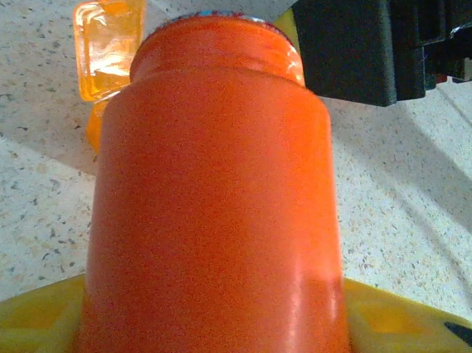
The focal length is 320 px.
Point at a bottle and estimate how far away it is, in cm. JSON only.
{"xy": [211, 184], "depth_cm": 5.1}
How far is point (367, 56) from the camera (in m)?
0.124
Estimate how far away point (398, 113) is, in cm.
29.9
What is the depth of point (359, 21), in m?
0.120
